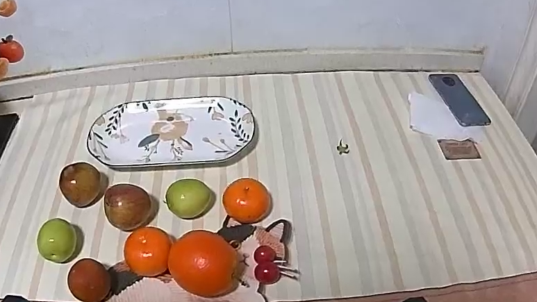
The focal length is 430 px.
Scanning the image like a line of English text, which would you come to first, the phone or the dark red fruit at pixel (89, 280)?
A) the phone B) the dark red fruit
Answer: B
Scanning the photo from right to left, which object comes up first: the dark red fruit at pixel (89, 280) or the phone?
A) the phone B) the dark red fruit
Answer: A
